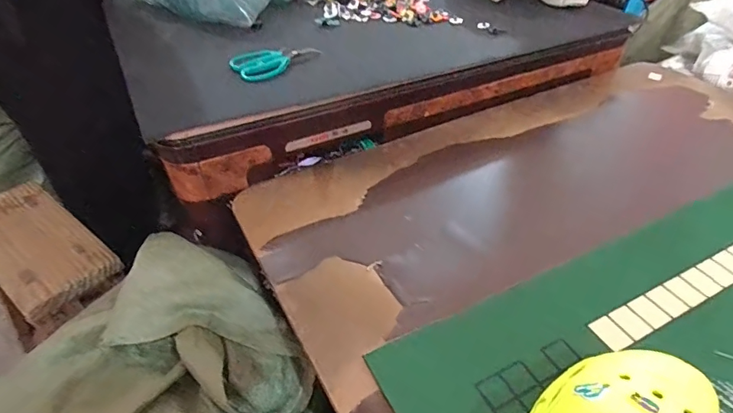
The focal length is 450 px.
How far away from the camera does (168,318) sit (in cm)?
61.6

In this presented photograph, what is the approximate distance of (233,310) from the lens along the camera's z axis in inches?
25.13

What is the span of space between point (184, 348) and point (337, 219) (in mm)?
257

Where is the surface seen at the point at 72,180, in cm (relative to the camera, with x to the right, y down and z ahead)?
(-91.6, -7.9, 143.3)

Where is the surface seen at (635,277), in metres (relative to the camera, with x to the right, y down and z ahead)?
(0.323, 0.085, 0.527)

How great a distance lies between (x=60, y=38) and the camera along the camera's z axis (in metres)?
1.065

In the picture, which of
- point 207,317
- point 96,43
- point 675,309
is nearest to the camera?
point 675,309

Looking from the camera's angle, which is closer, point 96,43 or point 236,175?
point 236,175

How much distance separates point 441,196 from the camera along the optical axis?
0.664 m

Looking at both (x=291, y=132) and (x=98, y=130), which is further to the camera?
(x=98, y=130)

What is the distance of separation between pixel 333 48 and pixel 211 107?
0.257 meters

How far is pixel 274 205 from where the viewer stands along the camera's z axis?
65.5cm

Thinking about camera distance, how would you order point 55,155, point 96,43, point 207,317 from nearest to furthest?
point 207,317 < point 96,43 < point 55,155

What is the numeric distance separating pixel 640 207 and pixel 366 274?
0.448 meters

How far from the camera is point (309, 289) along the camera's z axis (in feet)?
1.758

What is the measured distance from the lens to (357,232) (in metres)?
0.606

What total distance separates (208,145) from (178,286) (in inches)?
7.93

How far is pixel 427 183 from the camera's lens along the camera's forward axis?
0.684m

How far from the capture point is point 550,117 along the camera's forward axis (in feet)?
2.709

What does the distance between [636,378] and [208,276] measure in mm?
541

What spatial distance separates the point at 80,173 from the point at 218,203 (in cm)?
101.0

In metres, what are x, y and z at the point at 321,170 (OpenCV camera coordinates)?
(-0.072, -0.057, 0.733)

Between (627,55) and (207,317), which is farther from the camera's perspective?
(627,55)
